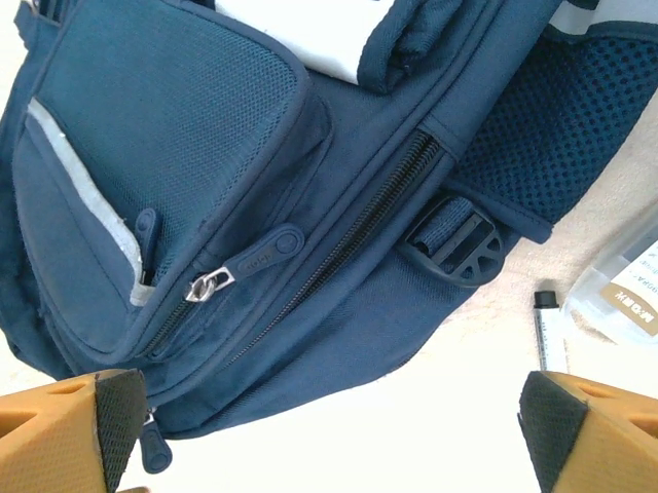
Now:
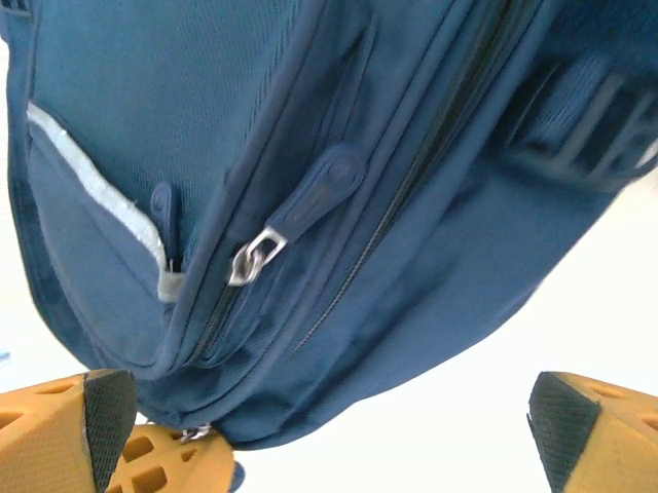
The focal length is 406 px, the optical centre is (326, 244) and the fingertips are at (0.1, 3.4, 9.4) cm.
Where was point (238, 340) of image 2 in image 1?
[182, 343]
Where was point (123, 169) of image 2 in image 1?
[117, 187]
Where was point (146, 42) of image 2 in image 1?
[157, 91]
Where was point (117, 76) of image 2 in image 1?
[125, 107]
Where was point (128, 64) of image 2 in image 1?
[137, 101]
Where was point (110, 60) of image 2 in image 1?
[122, 92]
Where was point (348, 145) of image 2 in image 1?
[294, 225]
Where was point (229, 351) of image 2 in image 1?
[175, 352]
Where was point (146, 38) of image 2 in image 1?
[158, 89]
